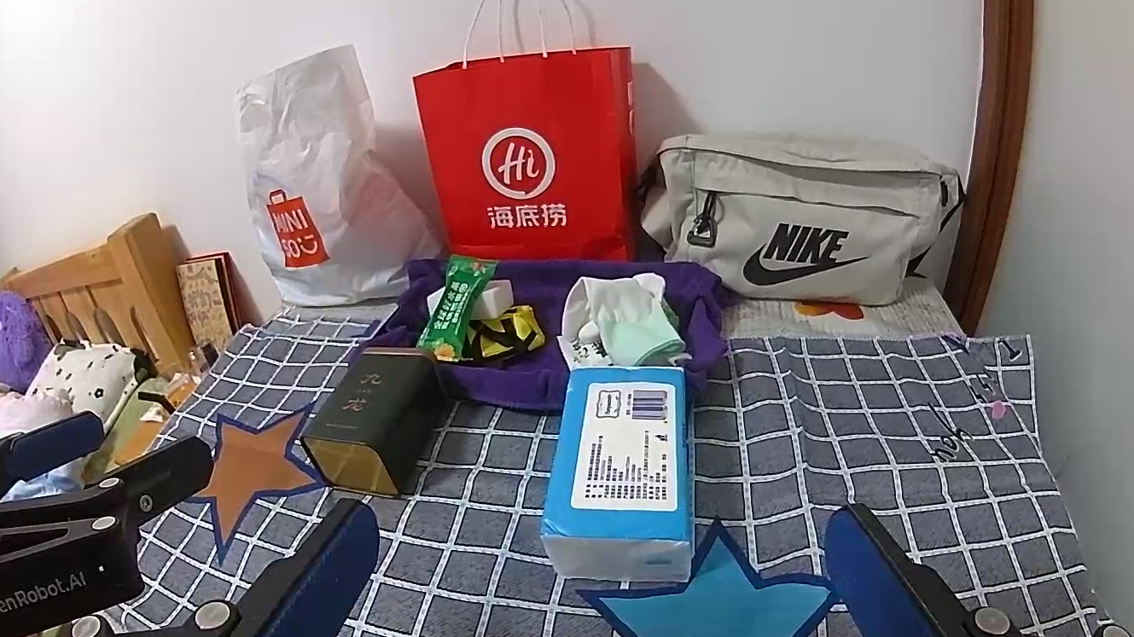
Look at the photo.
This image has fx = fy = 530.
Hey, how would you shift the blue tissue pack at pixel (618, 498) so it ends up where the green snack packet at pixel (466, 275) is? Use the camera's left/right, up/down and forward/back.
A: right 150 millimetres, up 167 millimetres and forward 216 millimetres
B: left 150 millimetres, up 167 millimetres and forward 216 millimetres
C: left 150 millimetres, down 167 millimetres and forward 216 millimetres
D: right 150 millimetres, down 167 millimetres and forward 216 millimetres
B
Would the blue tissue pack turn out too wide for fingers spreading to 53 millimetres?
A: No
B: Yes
B
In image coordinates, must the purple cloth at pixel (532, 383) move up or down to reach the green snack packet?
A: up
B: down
A
